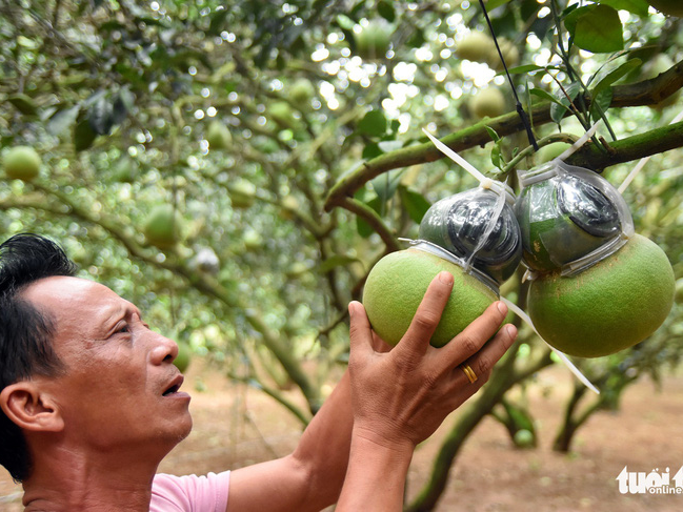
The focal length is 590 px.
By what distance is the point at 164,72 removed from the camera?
2.17 meters

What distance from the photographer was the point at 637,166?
965 mm

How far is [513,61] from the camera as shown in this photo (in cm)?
260

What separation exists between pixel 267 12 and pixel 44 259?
163 centimetres

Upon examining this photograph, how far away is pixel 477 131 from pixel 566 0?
0.68 meters

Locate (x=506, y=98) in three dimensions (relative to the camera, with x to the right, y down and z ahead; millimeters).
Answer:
(704, -672, 2525)

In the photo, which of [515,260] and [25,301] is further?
[25,301]

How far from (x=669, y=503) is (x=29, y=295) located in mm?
5376

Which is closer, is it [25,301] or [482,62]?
[25,301]

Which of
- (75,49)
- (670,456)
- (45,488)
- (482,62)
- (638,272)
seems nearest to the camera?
(638,272)

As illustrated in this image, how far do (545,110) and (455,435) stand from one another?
2.89 m

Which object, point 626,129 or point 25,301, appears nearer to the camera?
point 25,301

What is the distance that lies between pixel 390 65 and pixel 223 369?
4.02 m

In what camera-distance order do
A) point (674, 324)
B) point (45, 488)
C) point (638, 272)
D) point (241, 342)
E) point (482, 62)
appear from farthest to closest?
point (674, 324) > point (241, 342) > point (482, 62) > point (45, 488) > point (638, 272)

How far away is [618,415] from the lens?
9.15 m

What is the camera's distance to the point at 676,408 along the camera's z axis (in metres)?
10.0

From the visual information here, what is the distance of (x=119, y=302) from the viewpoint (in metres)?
1.23

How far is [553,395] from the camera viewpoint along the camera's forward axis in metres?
11.2

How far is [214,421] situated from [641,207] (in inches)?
226

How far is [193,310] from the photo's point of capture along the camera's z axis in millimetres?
4851

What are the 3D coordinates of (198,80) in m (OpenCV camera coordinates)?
(-0.69, -0.85, 2.87)

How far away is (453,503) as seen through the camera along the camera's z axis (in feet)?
16.2

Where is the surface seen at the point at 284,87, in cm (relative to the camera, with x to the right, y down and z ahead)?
(-43, -128, 451)
